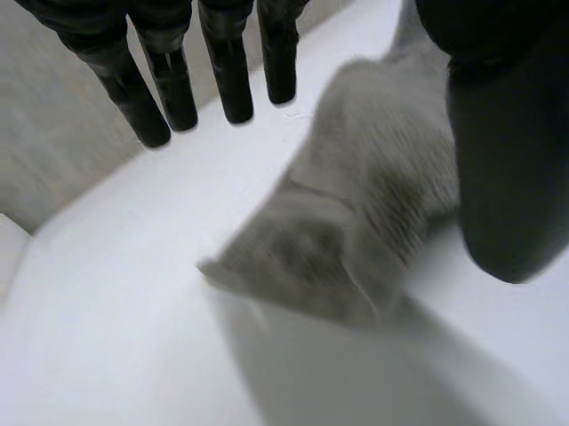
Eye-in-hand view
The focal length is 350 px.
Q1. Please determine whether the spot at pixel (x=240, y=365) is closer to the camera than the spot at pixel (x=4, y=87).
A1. yes

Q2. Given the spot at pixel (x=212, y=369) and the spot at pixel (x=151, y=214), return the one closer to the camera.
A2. the spot at pixel (x=212, y=369)

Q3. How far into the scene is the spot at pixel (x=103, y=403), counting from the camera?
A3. approx. 30.3 cm

